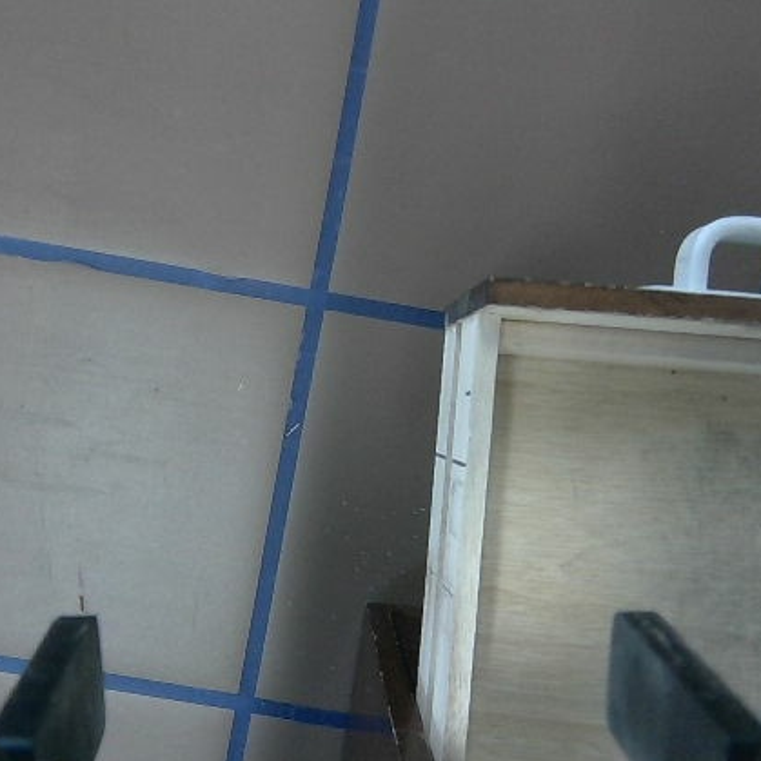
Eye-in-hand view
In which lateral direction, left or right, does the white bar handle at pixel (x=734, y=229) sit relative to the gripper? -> Right
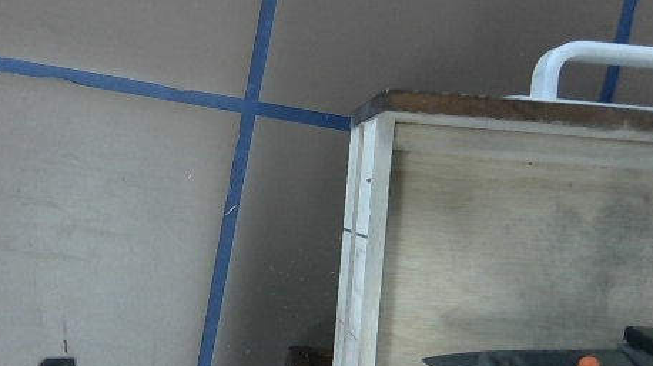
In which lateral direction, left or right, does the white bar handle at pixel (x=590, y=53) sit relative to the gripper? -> Right
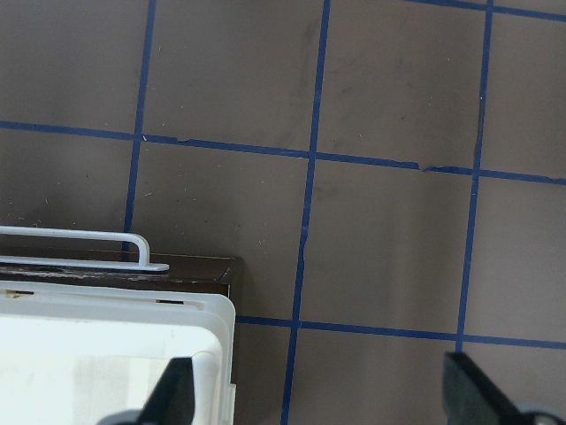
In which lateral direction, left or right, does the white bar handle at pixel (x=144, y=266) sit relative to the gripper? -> Left
